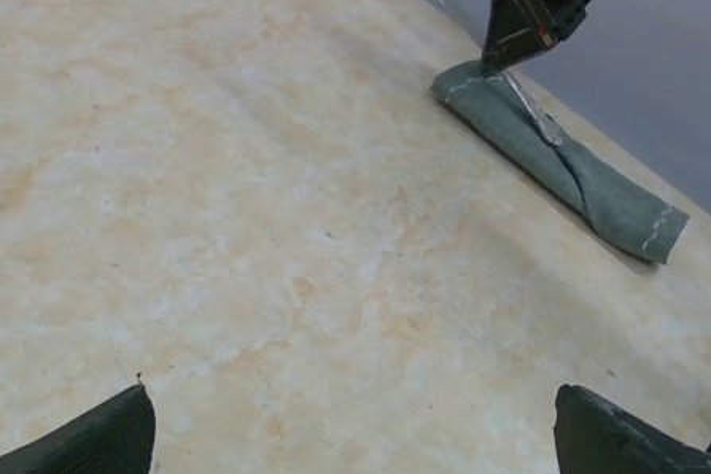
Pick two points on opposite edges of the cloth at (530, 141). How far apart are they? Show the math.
Physical size ≈ 26.4 cm
Opposite edges: (441, 75), (672, 247)
Apparent size = √((672 − 441)² + (247 − 75)²) = 288 px
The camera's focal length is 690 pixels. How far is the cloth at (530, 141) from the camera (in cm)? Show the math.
Distance = focal length × physical size / apparent size = 690 × 26.4 / 288 = 63.2 cm
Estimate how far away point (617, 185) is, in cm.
62.1
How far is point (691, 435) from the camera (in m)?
0.503
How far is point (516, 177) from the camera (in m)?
0.634
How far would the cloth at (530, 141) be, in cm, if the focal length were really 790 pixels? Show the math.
Distance = focal length × physical size / apparent size = 790 × 26.4 / 288 = 72.4 cm
